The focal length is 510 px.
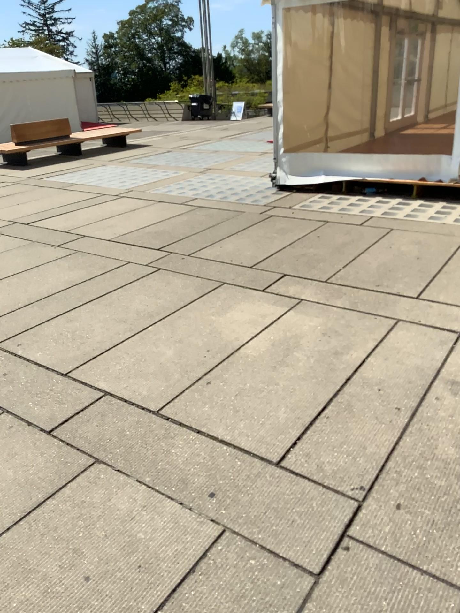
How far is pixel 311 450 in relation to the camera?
7.73 ft

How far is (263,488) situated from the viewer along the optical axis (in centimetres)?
217

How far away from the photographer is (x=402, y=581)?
1.74 metres

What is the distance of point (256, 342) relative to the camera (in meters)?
3.37

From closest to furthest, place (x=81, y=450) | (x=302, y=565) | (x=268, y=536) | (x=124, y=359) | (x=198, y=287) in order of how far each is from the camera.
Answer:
(x=302, y=565), (x=268, y=536), (x=81, y=450), (x=124, y=359), (x=198, y=287)

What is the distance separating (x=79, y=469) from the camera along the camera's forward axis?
2328mm

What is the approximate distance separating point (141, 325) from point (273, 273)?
4.54ft

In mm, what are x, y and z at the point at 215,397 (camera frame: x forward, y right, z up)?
(2814, -74, -542)

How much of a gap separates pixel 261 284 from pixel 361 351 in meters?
1.29

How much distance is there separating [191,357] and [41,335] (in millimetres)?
1153

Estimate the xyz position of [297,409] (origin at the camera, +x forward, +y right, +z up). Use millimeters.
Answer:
(2662, 357, -575)

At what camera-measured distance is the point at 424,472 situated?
221cm

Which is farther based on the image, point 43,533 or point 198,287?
point 198,287

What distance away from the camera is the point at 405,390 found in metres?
2.78

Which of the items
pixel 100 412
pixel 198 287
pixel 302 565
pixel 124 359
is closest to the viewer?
pixel 302 565

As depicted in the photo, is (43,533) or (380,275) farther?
(380,275)

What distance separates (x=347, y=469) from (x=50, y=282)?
10.5ft

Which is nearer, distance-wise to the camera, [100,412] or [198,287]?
[100,412]

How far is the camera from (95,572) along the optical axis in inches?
71.9

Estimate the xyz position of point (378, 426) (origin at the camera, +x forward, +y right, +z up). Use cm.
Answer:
(250, 74, -62)

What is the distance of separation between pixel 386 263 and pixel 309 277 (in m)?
0.79

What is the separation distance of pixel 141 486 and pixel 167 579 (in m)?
0.49

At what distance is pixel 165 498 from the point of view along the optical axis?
214cm
